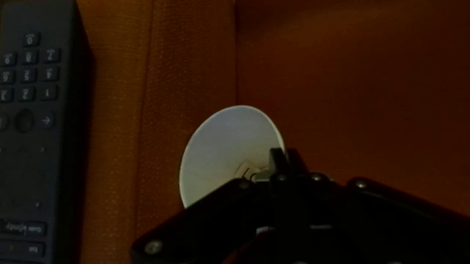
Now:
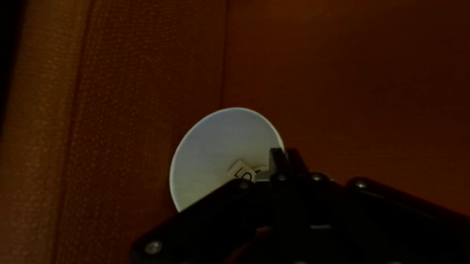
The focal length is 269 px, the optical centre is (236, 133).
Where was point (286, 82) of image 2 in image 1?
[297, 117]
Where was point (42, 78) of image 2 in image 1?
[111, 174]
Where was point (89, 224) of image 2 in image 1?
out of view
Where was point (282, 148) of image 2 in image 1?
on the gripper
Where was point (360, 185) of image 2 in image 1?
on the gripper
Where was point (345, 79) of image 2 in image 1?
[352, 114]
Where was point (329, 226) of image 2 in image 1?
on the gripper
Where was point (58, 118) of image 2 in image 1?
[126, 207]
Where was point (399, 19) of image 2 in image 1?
[399, 56]
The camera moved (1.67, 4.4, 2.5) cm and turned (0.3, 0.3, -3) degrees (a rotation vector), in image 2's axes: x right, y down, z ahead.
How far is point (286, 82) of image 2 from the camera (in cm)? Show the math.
Same point in image 1: (297, 117)
Lens distortion: small
Without the rotation = (297, 117) rotated by (-0.3, -0.3, 3) degrees = (296, 122)
Disparity in y = 122 - 82 = 40 px
Pixels from centre = 122 - 133 = -11 px
Depth = (focal length * move down - pixels from centre * move ahead) / disparity = (269 * 4.4 - (-11) * 2.5) / 40 = (1183.6 - (-27.5)) / 40 = 1211.1 / 40 = 30.3 cm
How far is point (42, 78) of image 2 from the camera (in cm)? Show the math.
Same point in image 1: (111, 174)
Lens distortion: small
Without the rotation = (111, 174) rotated by (-0.3, -0.3, 3) degrees = (107, 169)
Disparity in y = 169 - 78 = 91 px
Pixels from centre = 169 - 133 = 36 px
Depth = (focal length * move down - pixels from centre * move ahead) / disparity = (269 * 4.4 - 36 * 2.5) / 91 = (1183.6 - 90) / 91 = 1093.6 / 91 = 12.0 cm
